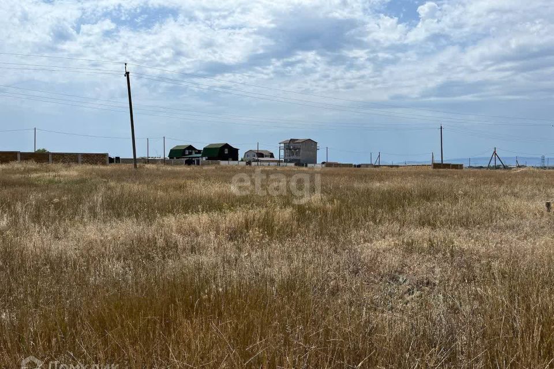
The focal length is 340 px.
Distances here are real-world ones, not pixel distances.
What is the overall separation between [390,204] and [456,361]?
8210 mm

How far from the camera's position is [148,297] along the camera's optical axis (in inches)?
117

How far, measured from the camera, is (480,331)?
2654 millimetres

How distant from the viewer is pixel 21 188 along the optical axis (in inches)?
513

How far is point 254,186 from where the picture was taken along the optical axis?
15398mm

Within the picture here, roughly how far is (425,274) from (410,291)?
0.59m

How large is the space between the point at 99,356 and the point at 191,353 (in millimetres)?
605

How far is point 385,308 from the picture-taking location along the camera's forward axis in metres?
3.31

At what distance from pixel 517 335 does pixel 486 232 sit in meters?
4.46

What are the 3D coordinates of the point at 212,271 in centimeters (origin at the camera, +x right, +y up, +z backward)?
(-73, -98, -383)

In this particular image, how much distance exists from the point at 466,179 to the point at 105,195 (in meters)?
20.9

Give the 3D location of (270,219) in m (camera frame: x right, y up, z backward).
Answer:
(-0.13, -0.76, -7.42)

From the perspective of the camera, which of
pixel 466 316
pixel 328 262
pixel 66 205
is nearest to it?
pixel 466 316

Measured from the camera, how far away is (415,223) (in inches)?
299

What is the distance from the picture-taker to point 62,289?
343cm

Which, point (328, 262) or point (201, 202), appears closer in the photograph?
point (328, 262)

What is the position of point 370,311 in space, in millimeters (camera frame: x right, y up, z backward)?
(845, -1142, -3074)

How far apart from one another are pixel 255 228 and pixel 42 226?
412 centimetres

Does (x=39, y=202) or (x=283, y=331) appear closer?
(x=283, y=331)

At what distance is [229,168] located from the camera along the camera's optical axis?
135ft

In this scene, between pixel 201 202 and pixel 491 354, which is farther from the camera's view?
pixel 201 202

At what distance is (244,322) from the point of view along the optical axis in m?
2.57

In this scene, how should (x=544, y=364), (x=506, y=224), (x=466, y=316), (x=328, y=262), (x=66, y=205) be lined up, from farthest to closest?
1. (x=66, y=205)
2. (x=506, y=224)
3. (x=328, y=262)
4. (x=466, y=316)
5. (x=544, y=364)
